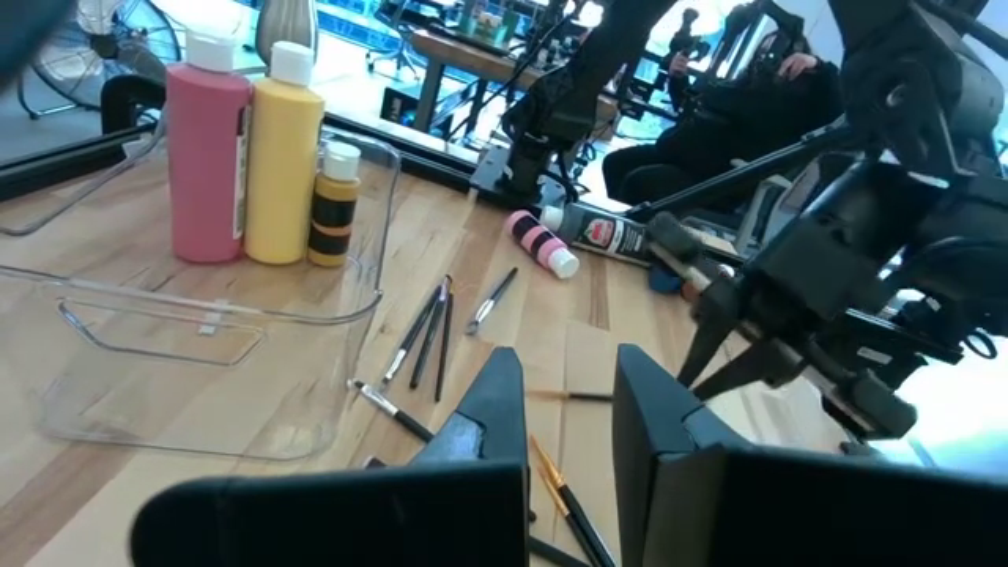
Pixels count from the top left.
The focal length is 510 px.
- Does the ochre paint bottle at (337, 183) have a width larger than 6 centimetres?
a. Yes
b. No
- b
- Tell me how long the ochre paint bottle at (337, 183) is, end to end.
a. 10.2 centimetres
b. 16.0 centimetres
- a
